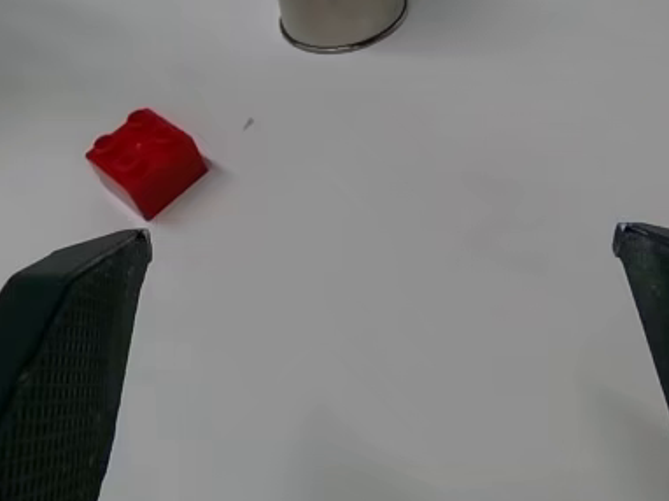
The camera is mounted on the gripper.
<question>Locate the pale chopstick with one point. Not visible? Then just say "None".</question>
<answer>None</answer>
<question>block visible? (Y/N)</question>
<answer>Y</answer>
<question>Estimate depth: the point at (309, 466). In centimeters, please.</question>
<answer>17.5 centimetres</answer>
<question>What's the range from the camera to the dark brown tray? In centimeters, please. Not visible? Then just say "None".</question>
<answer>None</answer>
